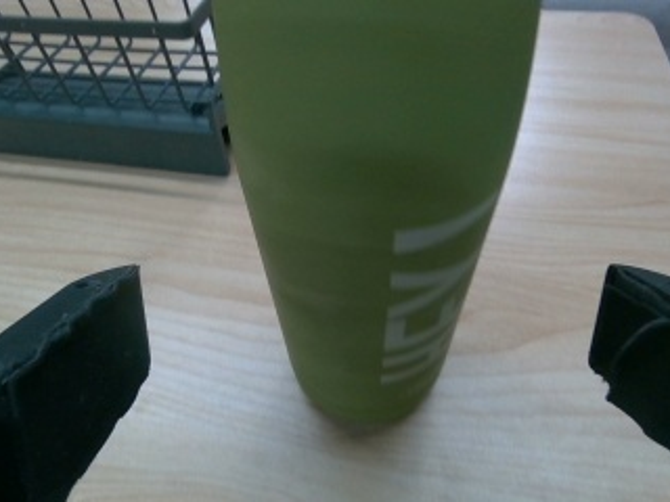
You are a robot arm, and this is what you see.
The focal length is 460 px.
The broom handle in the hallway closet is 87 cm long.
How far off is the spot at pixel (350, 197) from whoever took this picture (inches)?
3.7 in
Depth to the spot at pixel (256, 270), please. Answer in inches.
10.2 in
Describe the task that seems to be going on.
The gripper seems to be lining up to grasp the green bottle-like object on the table.
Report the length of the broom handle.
The broom handle is 87 cm long.
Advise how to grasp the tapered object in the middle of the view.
Center the jaws on either side of it and close them gently, keeping a firm grip because its sides taper toward the bottom.
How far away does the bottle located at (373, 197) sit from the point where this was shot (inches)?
3.7 in
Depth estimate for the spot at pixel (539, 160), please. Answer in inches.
11.9 in
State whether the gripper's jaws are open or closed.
Open
